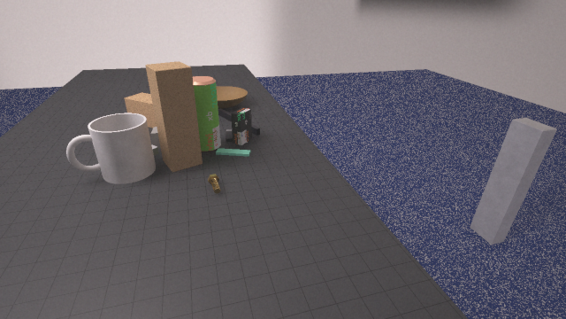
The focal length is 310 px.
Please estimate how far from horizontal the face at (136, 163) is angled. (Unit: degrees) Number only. 90
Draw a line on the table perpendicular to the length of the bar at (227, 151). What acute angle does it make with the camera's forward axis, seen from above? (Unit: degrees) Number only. 5
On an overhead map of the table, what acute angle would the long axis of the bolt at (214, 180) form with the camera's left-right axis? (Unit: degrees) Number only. 69
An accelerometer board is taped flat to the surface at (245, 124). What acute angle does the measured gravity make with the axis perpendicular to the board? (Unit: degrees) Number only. 90
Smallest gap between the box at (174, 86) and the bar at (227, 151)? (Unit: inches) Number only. 1.4
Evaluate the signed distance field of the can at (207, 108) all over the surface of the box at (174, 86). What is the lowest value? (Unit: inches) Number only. 0.4
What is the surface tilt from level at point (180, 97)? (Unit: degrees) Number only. 90
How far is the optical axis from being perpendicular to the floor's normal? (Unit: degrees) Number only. 28
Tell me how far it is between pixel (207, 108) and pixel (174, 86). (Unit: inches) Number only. 3.5
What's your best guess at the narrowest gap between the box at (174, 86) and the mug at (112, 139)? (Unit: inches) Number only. 0.6
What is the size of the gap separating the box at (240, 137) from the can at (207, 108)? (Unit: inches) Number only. 1.0
